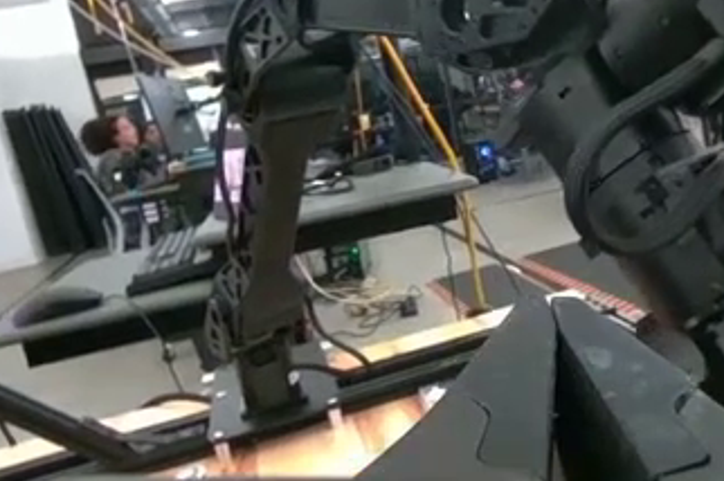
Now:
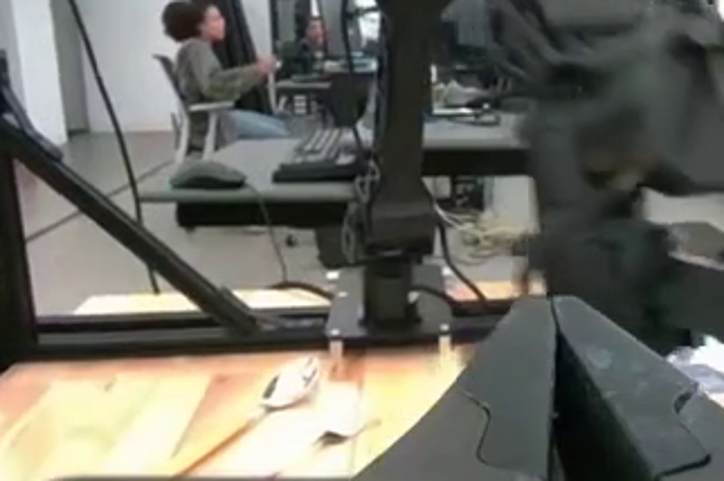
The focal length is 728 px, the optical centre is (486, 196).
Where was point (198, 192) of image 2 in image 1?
[48, 323]
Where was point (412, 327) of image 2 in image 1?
[299, 408]
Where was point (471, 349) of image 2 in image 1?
[363, 416]
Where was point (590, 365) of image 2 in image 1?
on the gripper
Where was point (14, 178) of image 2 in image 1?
out of view
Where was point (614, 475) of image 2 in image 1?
on the gripper
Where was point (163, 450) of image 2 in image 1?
out of view
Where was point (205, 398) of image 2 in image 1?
out of view
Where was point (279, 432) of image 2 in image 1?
out of view
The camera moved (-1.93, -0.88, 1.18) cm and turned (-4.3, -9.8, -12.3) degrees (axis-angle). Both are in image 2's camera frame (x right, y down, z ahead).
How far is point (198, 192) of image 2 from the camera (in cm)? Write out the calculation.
In image 1: (48, 323)
Lens distortion: small
Without the rotation = (48, 323) rotated by (4.3, 9.8, 12.3) degrees = (195, 185)
Shift in y = 185 − 192 = -7 px, too small to triangulate
Estimated depth ≈ 112.1 cm
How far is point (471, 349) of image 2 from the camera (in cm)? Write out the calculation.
In image 1: (363, 416)
Lens distortion: small
Without the rotation = (363, 416) rotated by (4.3, 9.8, 12.3) degrees = (452, 338)
Shift in x = 452 − 471 = -19 px
Pixels from centre = 452 − 486 = -34 px
Depth = (focal length × move right − pixels from centre × move ahead) / shift = (728 × (-1.93) − (-34) × 1.18) / (-19) = (-1405.04 − (-40.12)) / (-19) = -1364.92 / (-19) = 71.8 cm
